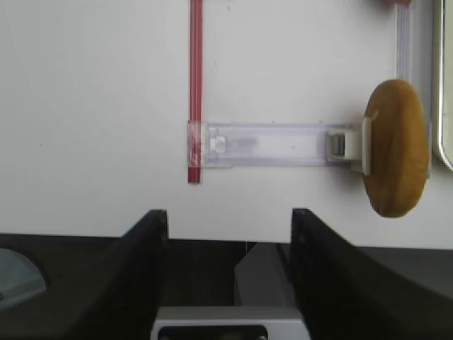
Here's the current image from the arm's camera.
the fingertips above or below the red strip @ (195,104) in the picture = Below.
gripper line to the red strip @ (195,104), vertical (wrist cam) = 4 mm up.
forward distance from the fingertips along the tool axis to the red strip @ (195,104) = 178 mm.
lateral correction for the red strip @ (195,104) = 25 mm to the left.
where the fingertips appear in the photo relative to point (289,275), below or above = Above.
